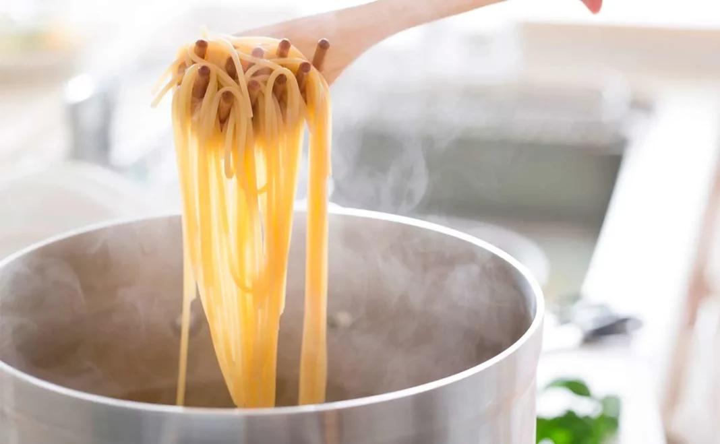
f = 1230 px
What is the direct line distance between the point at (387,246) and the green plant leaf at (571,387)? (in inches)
9.4 inches

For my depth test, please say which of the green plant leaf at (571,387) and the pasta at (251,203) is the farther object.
the green plant leaf

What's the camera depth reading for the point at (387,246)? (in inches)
30.2 inches

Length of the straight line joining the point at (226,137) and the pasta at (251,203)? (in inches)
1.8 inches

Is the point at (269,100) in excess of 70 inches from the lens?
nope

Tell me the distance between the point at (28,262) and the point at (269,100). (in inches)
6.7 inches

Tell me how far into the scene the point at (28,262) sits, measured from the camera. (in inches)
27.6 inches

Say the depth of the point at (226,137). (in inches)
29.3 inches

